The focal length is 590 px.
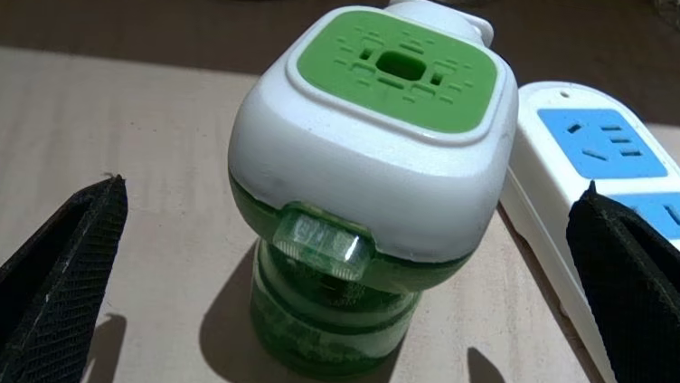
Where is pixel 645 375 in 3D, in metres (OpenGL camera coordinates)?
(0.048, -0.029, -0.095)

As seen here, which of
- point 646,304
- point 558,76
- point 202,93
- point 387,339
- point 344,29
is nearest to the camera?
point 646,304

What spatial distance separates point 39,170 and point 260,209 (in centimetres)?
11.4

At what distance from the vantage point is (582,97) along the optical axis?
21.6 centimetres

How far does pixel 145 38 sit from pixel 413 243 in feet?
0.617

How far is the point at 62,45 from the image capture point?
9.08 inches

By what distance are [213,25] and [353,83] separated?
175 mm

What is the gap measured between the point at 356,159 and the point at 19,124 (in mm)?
151

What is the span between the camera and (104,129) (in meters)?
0.202

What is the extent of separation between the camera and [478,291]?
0.182 meters

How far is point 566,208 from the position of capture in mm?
178

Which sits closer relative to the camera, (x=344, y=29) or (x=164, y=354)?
(x=344, y=29)

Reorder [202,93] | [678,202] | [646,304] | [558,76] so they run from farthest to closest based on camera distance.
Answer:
[558,76] → [202,93] → [678,202] → [646,304]

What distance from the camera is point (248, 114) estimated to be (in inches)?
4.00

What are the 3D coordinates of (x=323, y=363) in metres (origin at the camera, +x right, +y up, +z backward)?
(-0.004, -0.043, -0.146)

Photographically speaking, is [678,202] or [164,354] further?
[678,202]

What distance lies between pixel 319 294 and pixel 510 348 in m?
0.073

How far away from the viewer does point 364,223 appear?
0.098m

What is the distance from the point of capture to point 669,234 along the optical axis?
0.172 metres

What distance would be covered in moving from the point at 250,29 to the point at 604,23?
0.195m

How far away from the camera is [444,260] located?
101 mm

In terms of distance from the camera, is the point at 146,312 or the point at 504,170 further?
the point at 146,312

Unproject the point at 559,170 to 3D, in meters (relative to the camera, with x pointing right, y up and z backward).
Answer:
(0.067, 0.006, -0.186)
